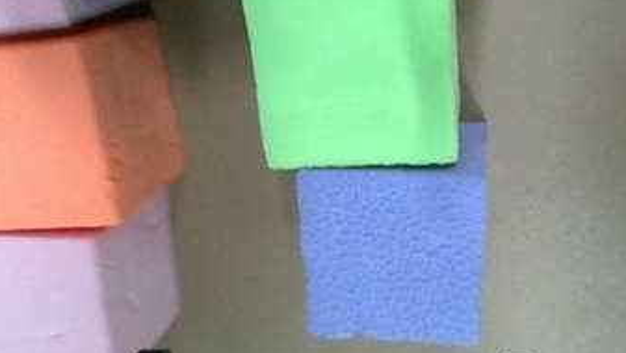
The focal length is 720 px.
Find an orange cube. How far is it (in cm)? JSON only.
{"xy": [43, 125], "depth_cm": 22.2}
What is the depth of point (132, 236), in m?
0.26
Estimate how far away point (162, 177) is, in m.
0.27
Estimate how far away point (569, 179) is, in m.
0.27
